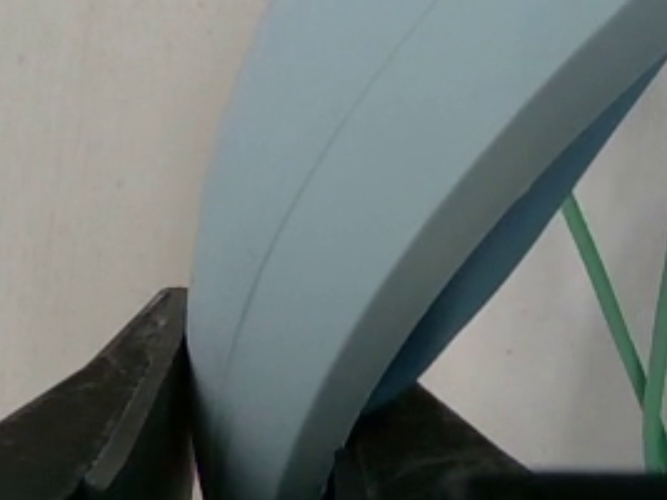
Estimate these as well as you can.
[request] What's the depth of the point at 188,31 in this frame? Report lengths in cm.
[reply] around 30.6cm
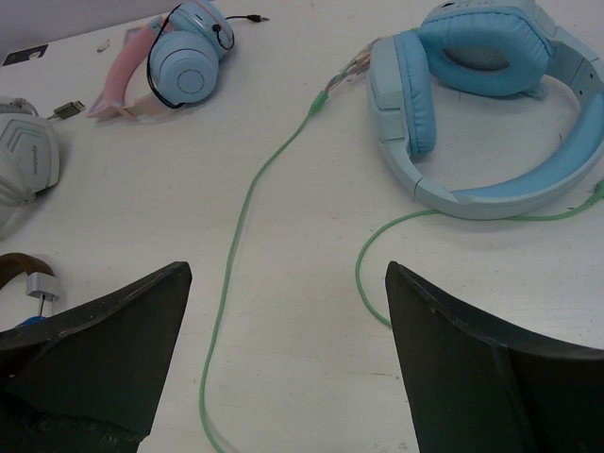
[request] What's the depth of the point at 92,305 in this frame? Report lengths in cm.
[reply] around 9.7cm
